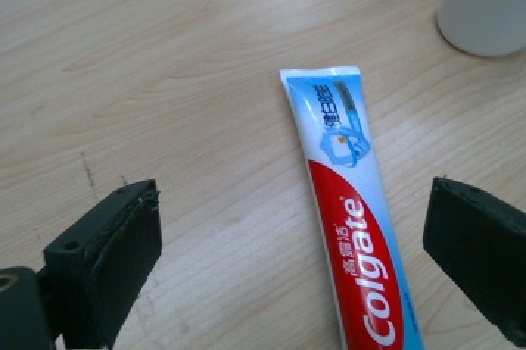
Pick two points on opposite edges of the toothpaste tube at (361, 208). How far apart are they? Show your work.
Real size ~ 3.7 cm
Edge pixels: (321, 218), (385, 203)
Size in the image = sqrt((385 - 321)**2 + (218 - 203)**2) = 66 px
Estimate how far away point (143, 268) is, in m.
0.085
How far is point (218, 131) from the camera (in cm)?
22.8
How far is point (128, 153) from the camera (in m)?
0.225
